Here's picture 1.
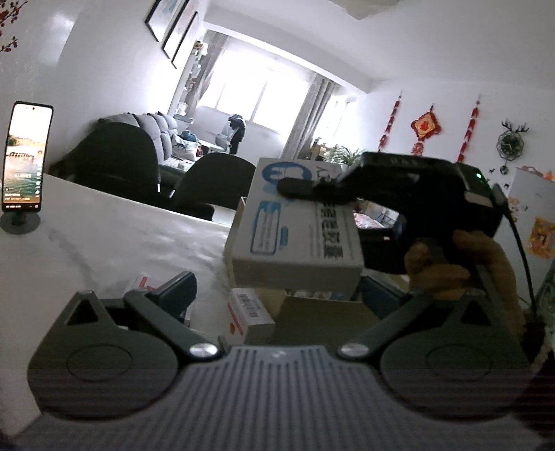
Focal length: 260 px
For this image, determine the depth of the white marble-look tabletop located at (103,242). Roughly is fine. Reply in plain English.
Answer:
Depth: 35 centimetres.
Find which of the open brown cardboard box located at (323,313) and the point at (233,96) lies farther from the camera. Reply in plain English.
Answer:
That's the point at (233,96).
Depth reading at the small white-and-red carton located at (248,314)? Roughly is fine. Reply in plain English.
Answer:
Looks like 22 centimetres.
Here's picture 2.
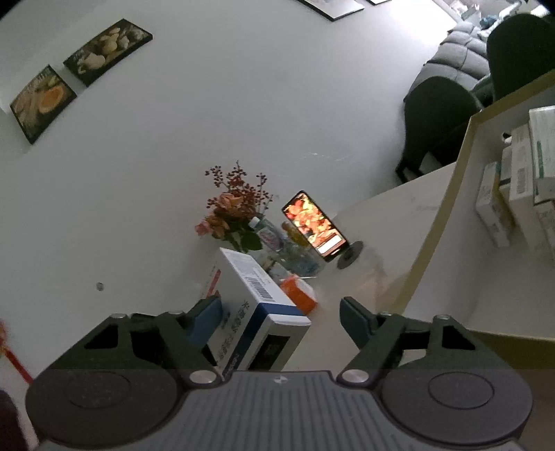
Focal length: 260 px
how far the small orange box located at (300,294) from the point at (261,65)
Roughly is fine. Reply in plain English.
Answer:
About 101 centimetres apart.
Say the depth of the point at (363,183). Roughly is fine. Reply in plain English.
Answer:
104 centimetres.
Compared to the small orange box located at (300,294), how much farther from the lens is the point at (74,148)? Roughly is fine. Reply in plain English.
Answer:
18 centimetres.
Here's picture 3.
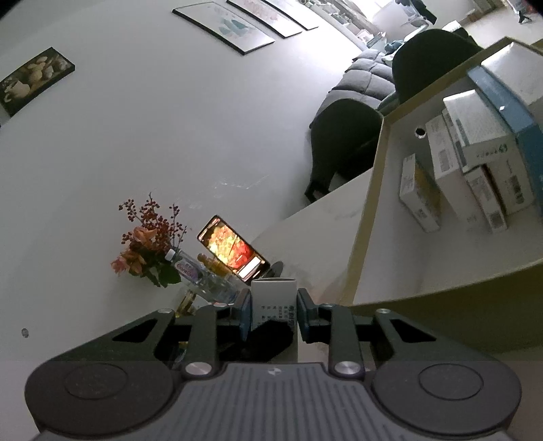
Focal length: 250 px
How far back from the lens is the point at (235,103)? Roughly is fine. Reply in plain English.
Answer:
I'd estimate 116 centimetres.
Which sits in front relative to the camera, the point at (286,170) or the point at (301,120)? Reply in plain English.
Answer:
Should be the point at (286,170).
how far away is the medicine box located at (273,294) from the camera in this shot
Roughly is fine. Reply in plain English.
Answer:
About 13 centimetres.
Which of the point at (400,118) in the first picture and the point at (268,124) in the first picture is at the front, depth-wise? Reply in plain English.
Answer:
The point at (400,118) in the first picture is the nearer one.
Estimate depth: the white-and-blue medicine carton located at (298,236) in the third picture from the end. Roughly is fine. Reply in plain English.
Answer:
Depth: 16 centimetres.
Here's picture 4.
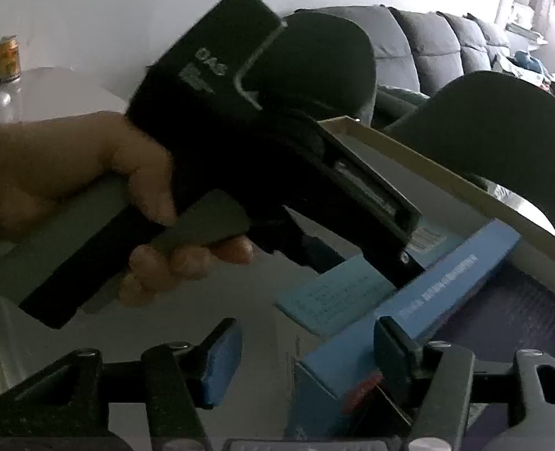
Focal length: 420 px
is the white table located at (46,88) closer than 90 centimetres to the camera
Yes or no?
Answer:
Yes
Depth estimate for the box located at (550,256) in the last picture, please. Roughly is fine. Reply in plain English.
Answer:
It's about 22 centimetres away.
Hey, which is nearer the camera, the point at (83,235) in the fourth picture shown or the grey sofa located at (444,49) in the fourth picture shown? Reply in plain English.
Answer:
Going with the point at (83,235) in the fourth picture shown.
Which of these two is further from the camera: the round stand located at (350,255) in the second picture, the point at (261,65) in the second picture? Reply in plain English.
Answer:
I think the point at (261,65) in the second picture.
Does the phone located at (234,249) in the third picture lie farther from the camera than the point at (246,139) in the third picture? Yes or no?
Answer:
No
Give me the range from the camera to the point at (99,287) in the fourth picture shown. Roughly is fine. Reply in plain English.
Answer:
Depth: 17 centimetres.
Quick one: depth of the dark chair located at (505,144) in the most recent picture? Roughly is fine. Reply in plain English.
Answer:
Close to 79 centimetres.
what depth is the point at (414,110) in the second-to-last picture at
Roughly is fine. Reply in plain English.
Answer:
Somewhere near 28 centimetres.
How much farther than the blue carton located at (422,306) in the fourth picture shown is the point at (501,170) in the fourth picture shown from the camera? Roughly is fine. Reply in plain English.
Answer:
The point at (501,170) in the fourth picture shown is farther by 66 centimetres.
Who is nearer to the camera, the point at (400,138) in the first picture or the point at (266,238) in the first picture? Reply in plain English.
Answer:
Should be the point at (266,238) in the first picture.
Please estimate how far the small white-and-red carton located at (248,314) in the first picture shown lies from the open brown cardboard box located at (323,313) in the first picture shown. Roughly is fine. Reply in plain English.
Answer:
It's about 8 centimetres.
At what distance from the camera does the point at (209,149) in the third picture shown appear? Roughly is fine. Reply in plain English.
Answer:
101 centimetres or so.
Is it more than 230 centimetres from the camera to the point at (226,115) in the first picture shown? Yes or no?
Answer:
Yes
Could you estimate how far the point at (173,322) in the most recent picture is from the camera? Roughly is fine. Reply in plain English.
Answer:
I'd estimate 28 centimetres.
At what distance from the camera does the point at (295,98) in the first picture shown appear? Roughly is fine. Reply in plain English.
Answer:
It's 459 centimetres away.
